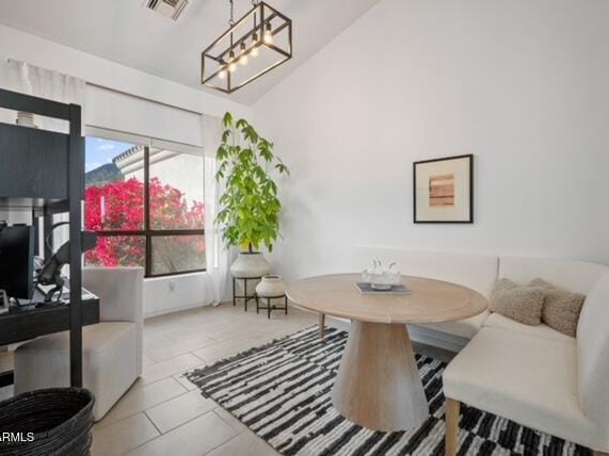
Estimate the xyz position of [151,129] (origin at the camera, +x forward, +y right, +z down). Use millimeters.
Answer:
(3563, -1794, -1158)

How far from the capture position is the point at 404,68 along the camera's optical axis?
10.1 feet

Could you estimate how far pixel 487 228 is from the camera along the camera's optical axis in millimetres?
2630

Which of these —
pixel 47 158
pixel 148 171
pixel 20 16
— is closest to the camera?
pixel 47 158

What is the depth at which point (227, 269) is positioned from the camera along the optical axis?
4318 millimetres

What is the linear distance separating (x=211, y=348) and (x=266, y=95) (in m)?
3.40

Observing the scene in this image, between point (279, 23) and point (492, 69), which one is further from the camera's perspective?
point (279, 23)

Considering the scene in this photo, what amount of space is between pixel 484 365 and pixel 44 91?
3.93 m

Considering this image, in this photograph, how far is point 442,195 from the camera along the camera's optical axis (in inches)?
112

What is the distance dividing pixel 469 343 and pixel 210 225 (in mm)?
3241

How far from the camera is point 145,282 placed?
3.59 metres

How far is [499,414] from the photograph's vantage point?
4.21 feet

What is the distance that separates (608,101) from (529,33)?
78 cm

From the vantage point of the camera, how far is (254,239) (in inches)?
148

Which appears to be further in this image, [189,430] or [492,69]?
[492,69]

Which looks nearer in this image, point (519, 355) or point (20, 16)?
point (519, 355)

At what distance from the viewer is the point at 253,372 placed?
2.26 meters

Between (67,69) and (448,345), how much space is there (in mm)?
4391

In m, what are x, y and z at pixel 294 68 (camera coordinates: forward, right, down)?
(3.98, -0.13, -2.07)

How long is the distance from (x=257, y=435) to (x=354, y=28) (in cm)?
388

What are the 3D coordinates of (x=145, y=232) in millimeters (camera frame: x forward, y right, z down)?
(3668, -1925, 59)

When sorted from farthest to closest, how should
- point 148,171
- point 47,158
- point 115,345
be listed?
1. point 148,171
2. point 115,345
3. point 47,158

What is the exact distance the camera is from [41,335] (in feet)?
4.74
